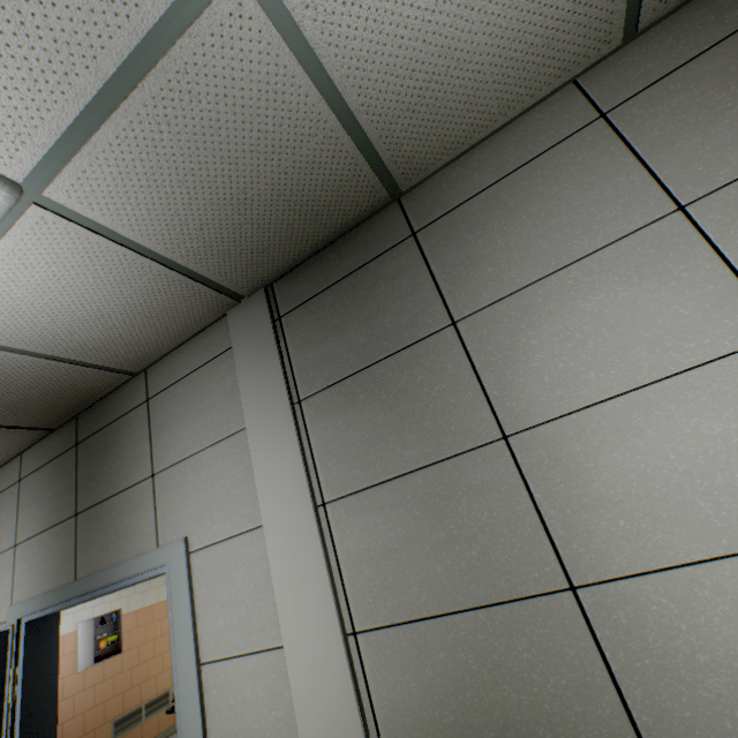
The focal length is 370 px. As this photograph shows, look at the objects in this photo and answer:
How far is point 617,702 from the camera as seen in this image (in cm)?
103

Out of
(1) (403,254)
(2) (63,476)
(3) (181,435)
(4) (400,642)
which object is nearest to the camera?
(4) (400,642)

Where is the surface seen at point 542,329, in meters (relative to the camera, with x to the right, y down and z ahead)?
(0.63, -0.14, 1.33)

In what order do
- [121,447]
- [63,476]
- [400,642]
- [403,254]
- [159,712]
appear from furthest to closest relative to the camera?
[159,712] > [63,476] > [121,447] > [403,254] > [400,642]

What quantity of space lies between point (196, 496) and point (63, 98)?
172 centimetres

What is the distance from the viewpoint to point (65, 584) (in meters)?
2.36

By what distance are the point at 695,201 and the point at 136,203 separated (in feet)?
6.39

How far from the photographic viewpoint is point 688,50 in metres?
1.30

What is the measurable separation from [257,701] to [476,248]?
210cm

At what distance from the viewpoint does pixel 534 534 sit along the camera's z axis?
3.97ft

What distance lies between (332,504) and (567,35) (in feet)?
6.48

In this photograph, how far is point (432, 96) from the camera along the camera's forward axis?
53.3 inches

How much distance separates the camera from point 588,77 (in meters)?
1.45

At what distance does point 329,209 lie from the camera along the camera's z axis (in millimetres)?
1680

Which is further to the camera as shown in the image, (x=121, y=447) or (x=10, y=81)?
(x=121, y=447)

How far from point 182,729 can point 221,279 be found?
6.88 ft

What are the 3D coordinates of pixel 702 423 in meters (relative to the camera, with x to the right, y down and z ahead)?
(0.97, 0.16, 1.07)

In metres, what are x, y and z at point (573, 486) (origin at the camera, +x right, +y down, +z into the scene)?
(0.66, 0.38, 1.19)

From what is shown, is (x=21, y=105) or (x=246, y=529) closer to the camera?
(x=21, y=105)

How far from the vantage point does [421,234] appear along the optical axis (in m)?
1.66

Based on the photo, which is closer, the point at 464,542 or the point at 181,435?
the point at 464,542

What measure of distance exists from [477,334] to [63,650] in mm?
7155

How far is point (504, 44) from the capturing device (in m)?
1.27
